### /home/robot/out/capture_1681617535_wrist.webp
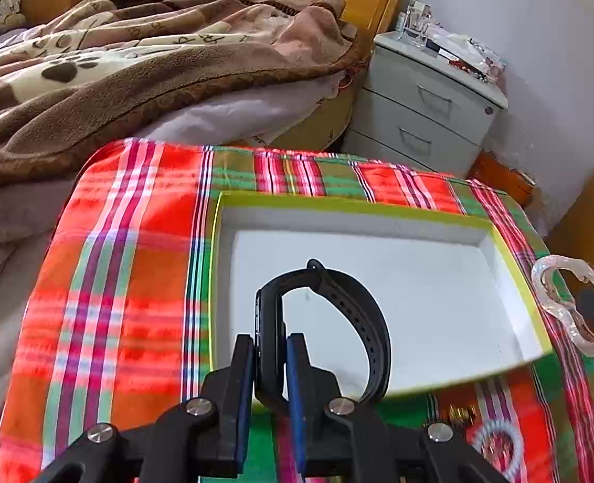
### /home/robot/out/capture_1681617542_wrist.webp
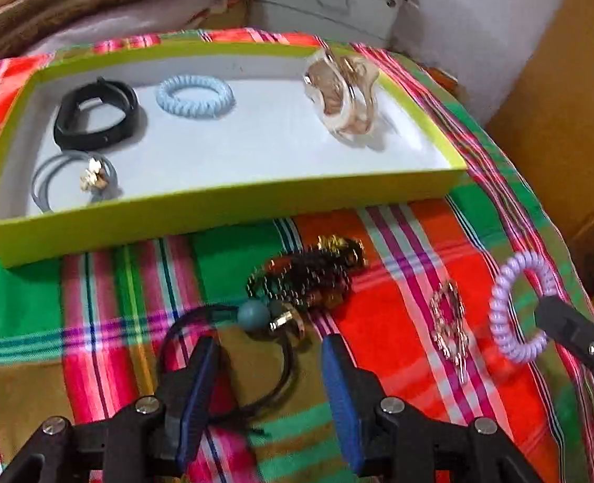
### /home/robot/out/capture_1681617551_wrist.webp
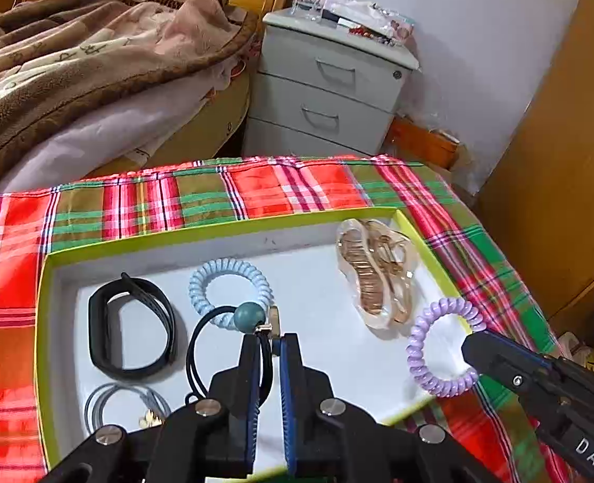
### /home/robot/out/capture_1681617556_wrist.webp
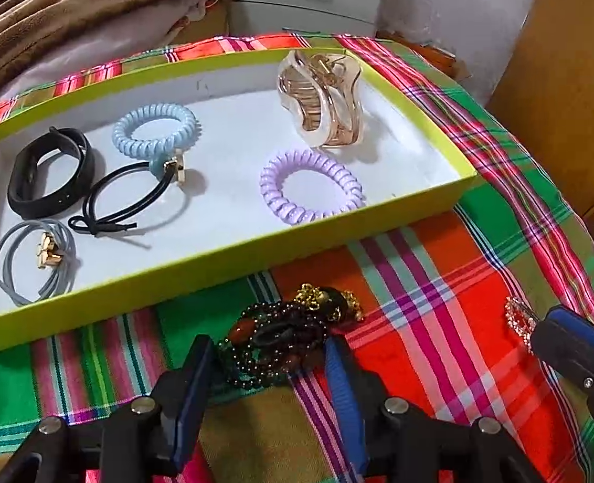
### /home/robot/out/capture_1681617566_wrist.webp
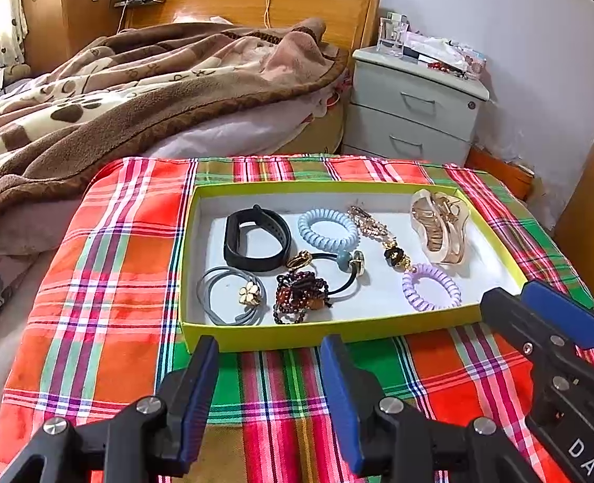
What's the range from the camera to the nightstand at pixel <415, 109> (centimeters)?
83.1cm
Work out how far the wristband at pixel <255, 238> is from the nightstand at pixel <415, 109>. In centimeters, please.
77.0cm
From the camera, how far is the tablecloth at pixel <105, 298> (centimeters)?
21.0cm
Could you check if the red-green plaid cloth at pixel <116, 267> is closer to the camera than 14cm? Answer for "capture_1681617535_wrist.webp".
no
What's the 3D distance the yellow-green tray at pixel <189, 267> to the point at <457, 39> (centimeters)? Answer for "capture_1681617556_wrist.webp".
135.1cm
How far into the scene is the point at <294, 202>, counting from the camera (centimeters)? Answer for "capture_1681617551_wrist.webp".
28.7cm
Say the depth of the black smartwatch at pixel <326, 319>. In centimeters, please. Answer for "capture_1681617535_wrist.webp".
21.7cm
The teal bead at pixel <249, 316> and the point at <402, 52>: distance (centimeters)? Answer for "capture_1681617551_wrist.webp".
87.0cm
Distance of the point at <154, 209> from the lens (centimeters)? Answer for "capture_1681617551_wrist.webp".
24.2cm
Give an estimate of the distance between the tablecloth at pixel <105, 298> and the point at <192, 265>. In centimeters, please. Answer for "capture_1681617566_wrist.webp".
7.4cm
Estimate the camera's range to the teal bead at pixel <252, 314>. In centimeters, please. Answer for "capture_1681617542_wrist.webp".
12.2cm
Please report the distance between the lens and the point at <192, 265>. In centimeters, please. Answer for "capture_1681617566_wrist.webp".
23.6cm
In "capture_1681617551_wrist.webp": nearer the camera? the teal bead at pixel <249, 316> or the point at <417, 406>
the teal bead at pixel <249, 316>
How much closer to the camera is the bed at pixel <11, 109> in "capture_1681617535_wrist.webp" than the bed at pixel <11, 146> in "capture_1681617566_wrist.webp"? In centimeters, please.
16.0cm
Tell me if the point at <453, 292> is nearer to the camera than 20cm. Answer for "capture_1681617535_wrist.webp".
no
